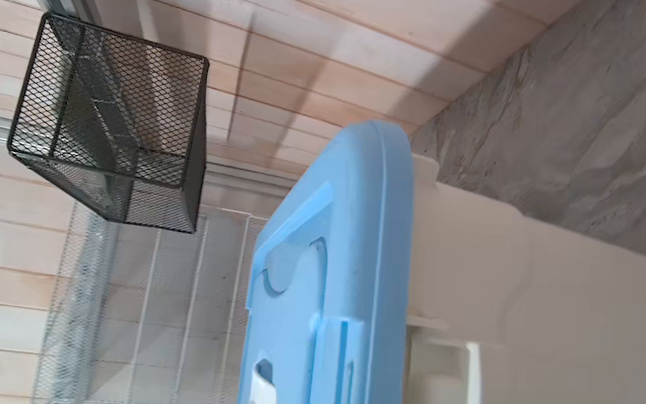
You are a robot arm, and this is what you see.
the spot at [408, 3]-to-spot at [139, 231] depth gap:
341 mm.
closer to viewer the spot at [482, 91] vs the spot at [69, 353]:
The spot at [482, 91].
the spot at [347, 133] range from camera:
160 mm.
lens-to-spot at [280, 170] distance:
818 mm.
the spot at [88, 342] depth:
674 mm.
